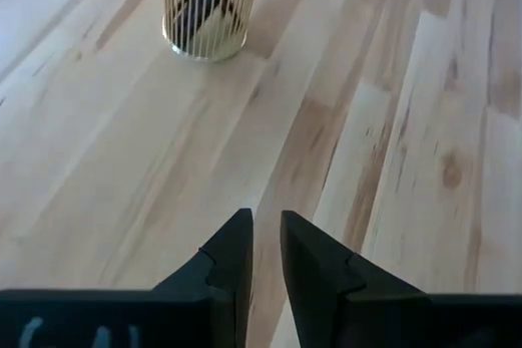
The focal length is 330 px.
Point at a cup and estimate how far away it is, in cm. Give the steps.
Pixel: (208, 23)
Endpoints: (162, 24), (246, 24)
Apparent size = 246 - 162 = 84 px
Real size ≈ 7.3 cm
Depth = focal length × real size / apparent size = 330 × 7.3 / 84 = 28.7 cm
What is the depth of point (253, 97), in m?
0.288
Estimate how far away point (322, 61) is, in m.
0.319
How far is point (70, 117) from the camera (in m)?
0.250
